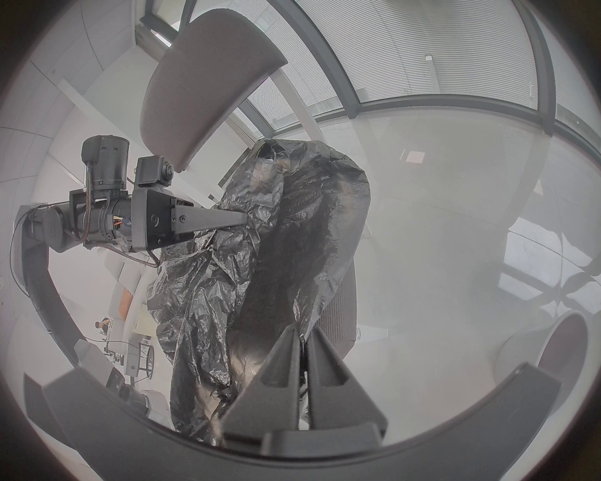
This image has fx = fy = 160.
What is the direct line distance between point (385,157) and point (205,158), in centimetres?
243.0 cm
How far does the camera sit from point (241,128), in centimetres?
207.0 cm
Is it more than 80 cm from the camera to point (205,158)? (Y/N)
Y
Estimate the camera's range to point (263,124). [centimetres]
199.2 cm
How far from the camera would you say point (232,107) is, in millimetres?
253 mm
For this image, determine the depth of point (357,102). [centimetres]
106.3 cm
